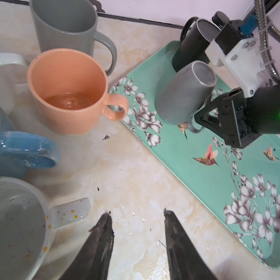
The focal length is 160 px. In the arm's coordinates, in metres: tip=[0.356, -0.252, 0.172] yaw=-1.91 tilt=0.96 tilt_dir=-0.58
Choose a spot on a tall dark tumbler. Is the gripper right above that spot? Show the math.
Tall dark tumbler: at (189, 50)
Going straight down, the gripper lands at: (100, 218)
Gap right in the image ≈ 0.156 m
Gap up in the image ≈ 0.314 m
Image right, in the arm's axes = (cos(yaw), sin(yaw)) = (cos(-1.91), sin(-1.91)) = (-0.333, -0.943)
Image up, in the arm's axes = (-sin(yaw), cos(yaw)) = (0.943, -0.333)
Move = gap right × image right + gap up × image up = 0.156 × (-0.333, -0.943) + 0.314 × (0.943, -0.333) = (0.244, -0.252) m
New position = tip + move = (0.356, -0.252) + (0.244, -0.252) = (0.600, -0.504) m
Length of the move = √(0.244² + (-0.252)²) = 0.351 m
Lined up (within 0.02 m)? 0.351 ≥ 0.02, so no
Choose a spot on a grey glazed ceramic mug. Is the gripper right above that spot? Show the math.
Grey glazed ceramic mug: at (184, 95)
Going straight down, the gripper lands at: (100, 218)
Gap right in the image ≈ 0.115 m
Gap up in the image ≈ 0.177 m
Image right, in the arm's axes = (cos(yaw), sin(yaw)) = (cos(-1.91), sin(-1.91)) = (-0.333, -0.943)
Image up, in the arm's axes = (-sin(yaw), cos(yaw)) = (0.943, -0.333)
Move = gap right × image right + gap up × image up = 0.115 × (-0.333, -0.943) + 0.177 × (0.943, -0.333) = (0.129, -0.167) m
New position = tip + move = (0.356, -0.252) + (0.129, -0.167) = (0.485, -0.419) m
Length of the move = √(0.129² + (-0.167)²) = 0.211 m
Lined up (within 0.02 m)? 0.211 ≥ 0.02, so no
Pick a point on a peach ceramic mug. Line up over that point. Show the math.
Peach ceramic mug: at (67, 89)
Going straight down, the gripper lands at: (100, 218)
Gap right in the image ≈ -0.077 m
Gap up in the image ≈ 0.181 m
Image right, in the arm's axes = (cos(yaw), sin(yaw)) = (cos(-1.91), sin(-1.91)) = (-0.333, -0.943)
Image up, in the arm's axes = (-sin(yaw), cos(yaw)) = (0.943, -0.333)
Move = gap right × image right + gap up × image up = -0.077 × (-0.333, -0.943) + 0.181 × (0.943, -0.333) = (0.196, 0.012) m
New position = tip + move = (0.356, -0.252) + (0.196, 0.012) = (0.552, -0.240) m
Length of the move = √(0.196² + 0.012²) = 0.196 m
Lined up to begin with (within 0.02 m)? 0.196 ≥ 0.02, so no
